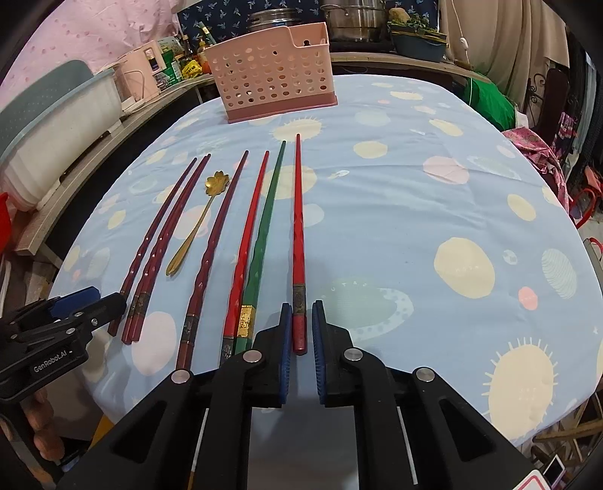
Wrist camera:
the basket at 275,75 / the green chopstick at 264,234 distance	26.6 cm
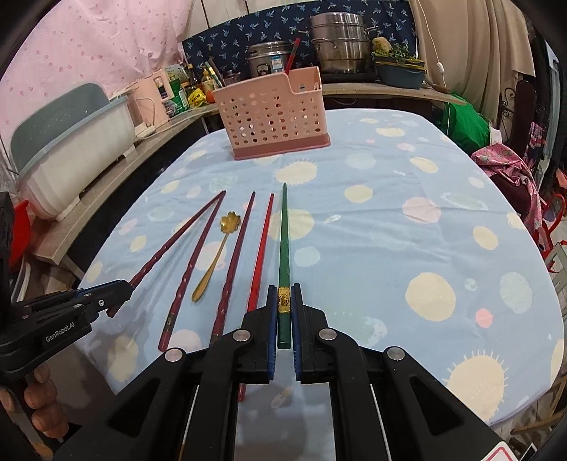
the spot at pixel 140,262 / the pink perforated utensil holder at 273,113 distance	30.7 cm
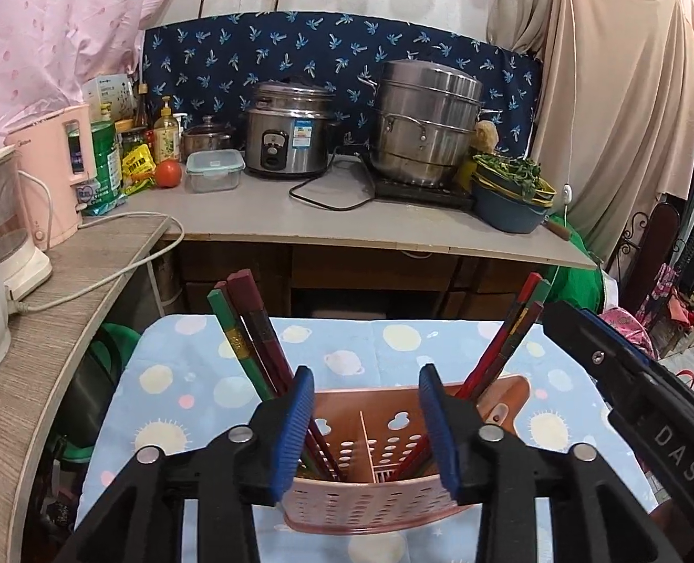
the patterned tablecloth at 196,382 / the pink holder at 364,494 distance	26.8 cm
